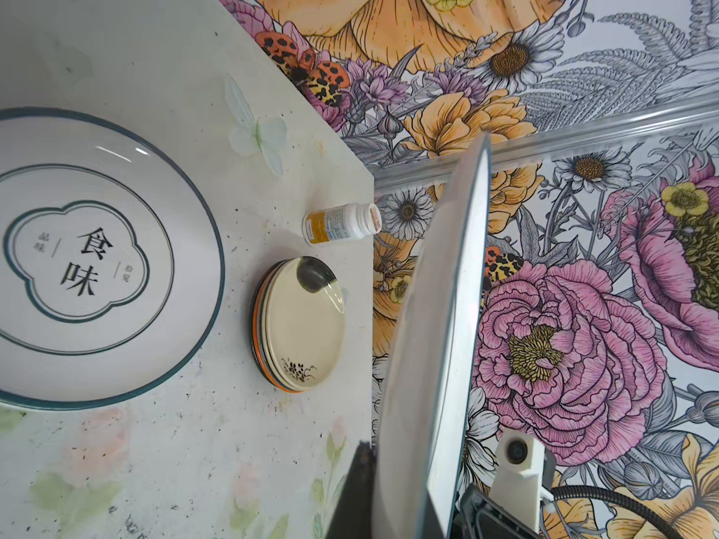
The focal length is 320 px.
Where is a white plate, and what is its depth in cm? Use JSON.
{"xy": [81, 259], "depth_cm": 21.6}
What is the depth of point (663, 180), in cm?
56.1
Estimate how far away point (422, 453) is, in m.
0.067
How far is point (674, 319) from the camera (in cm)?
52.5
